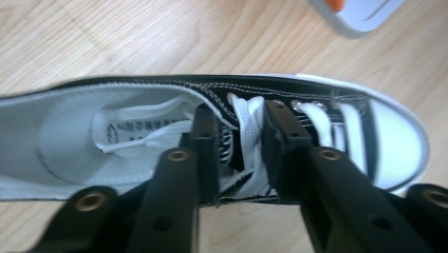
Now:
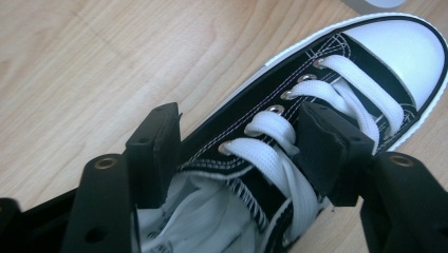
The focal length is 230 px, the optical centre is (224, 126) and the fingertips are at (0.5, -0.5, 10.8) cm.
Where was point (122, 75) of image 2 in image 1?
[99, 68]
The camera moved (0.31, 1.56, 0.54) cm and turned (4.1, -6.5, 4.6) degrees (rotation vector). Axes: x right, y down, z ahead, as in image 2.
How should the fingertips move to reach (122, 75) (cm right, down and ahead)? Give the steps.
Same point in image 1: (99, 68)
Lens distortion: small
Corrected for the turn = (99, 68) rotated by (-4.1, 6.5, -4.6) degrees = (129, 96)
Parallax in y = 96 - 75 = 21 px
Pixels from centre = 96 - 126 = -30 px
Depth = (focal length * move down - pixels from centre * move ahead) / parallax = (230 * 1.56 - (-30) * 0.54) / 21 = (358.8 - (-16.2)) / 21 = 375 / 21 = 17.9 cm
Right of the camera = (x - centre x) * depth / focal length = (122 - 224) * 17.9 / 230 = -7.9 cm
Down from the camera = (y - centre y) * depth / focal length = (75 - 126) * 17.9 / 230 = -4.0 cm
From the fingertips = (right, down, depth) - fingertips = (-7.9, -4.0, 17.9) - (0.5, -0.5, 10.8) = (-8.4, -3.5, 7.1) cm
Is that point where the fingertips would close? no
